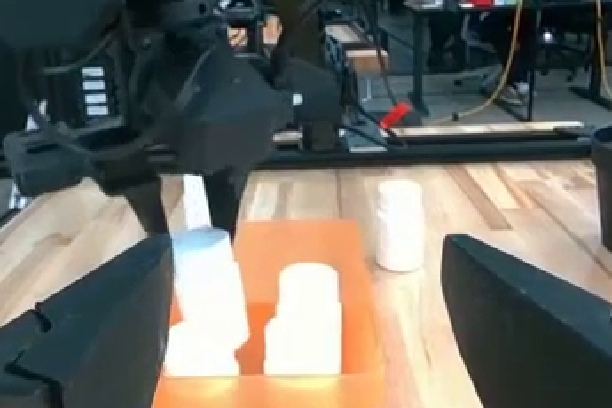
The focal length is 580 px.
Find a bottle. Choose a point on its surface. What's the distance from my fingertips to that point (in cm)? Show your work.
Where the fingertips would meet: at (321, 269), depth ≈ 10.9 cm
Bottle: at (401, 226), depth ≈ 48.3 cm
Ahead = object depth - fingertip depth = 48.3 - 10.9 = 37.4 cm
Right of the fingertips ≈ 10.3 cm
Down from the fingertips ≈ 2.7 cm
Straight-line distance = √(ahead² + right² + down²) = √(37.4² + 10.3² + 2.7²) = 38.9 cm
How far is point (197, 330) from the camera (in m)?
0.310
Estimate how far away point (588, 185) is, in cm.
65.7
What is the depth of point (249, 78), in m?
0.271
